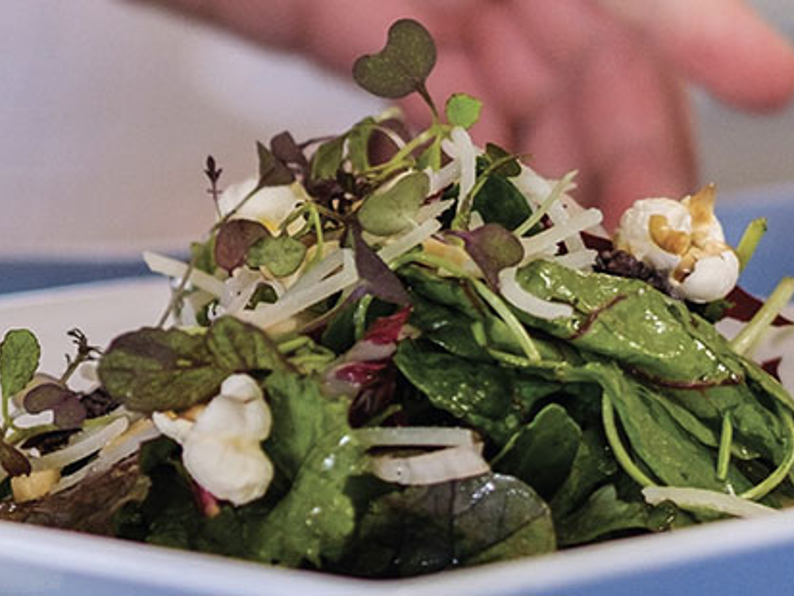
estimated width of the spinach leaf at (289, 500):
0.044m
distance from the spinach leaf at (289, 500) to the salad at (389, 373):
0.051m
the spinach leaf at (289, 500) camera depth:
0.452m
